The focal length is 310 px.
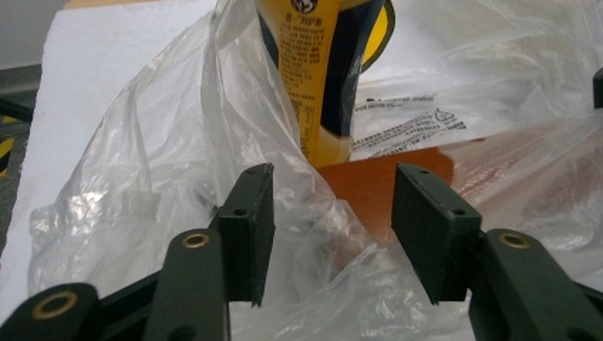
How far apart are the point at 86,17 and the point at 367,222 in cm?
39.8

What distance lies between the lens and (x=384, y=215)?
12.4 cm

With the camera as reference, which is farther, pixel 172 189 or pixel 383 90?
pixel 383 90

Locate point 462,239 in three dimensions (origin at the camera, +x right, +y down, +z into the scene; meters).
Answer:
(0.038, 0.016, 0.071)

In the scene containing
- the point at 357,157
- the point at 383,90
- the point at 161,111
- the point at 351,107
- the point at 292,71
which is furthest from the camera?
the point at 383,90

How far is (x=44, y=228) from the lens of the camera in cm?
16.8

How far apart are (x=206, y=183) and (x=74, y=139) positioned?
0.374 ft

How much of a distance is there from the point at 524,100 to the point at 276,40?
0.760ft

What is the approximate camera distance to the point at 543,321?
0.151ft

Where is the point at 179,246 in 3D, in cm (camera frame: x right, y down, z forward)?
(-2.6, 1.7, 6.6)

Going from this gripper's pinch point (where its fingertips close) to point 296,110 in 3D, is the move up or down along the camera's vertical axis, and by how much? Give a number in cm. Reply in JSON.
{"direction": "up", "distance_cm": 3.7}

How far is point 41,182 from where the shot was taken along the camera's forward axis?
0.631ft

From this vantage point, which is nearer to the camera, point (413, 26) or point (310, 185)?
point (310, 185)

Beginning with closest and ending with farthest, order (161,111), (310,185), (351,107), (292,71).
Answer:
1. (310,185)
2. (292,71)
3. (351,107)
4. (161,111)

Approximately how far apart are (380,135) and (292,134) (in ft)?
0.359

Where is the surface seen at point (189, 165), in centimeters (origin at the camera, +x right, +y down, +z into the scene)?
(-7.1, -0.3, 19.7)

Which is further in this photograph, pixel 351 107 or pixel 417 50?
pixel 417 50

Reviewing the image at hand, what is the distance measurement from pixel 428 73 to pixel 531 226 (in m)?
0.165

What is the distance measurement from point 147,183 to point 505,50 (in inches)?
12.36

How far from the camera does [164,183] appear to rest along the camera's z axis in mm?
187

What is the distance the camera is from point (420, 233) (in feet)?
0.279

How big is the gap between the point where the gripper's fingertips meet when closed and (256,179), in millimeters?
32

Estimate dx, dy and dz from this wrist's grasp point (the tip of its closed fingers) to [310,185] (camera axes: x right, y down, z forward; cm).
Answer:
(-0.7, -0.1, 0.4)

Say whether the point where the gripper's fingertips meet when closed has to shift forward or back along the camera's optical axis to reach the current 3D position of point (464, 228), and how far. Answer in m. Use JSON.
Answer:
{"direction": "back", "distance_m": 0.042}

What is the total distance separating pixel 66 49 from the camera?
0.299m

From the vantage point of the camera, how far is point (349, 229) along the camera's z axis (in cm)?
12.0

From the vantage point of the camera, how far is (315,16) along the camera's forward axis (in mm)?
120
